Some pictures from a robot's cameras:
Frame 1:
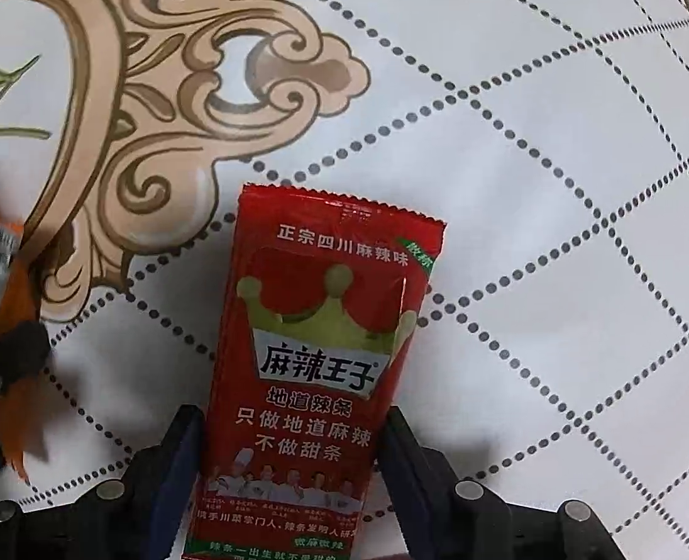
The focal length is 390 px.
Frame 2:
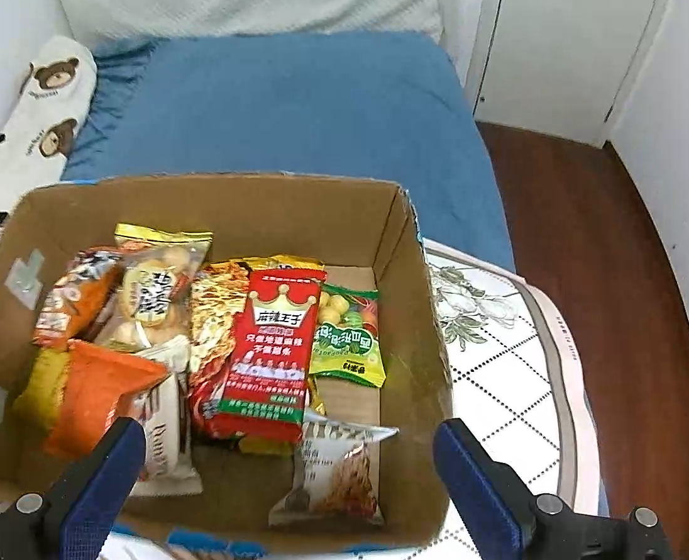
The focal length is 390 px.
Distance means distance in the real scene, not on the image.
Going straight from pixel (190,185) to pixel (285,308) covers 13 centimetres.
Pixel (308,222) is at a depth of 35 centimetres.
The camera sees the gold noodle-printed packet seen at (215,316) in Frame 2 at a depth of 31 centimetres.
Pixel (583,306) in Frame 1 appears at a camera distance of 12 centimetres.
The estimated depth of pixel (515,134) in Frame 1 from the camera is 12 centimetres.
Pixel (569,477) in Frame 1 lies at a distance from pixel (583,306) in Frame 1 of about 7 centimetres.
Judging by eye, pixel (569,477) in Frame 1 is 12 centimetres from the camera.
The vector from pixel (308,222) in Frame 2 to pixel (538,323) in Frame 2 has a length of 28 centimetres.
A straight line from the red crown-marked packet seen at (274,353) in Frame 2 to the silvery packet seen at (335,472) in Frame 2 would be 10 centimetres long.
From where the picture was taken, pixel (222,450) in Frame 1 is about 10 centimetres away.
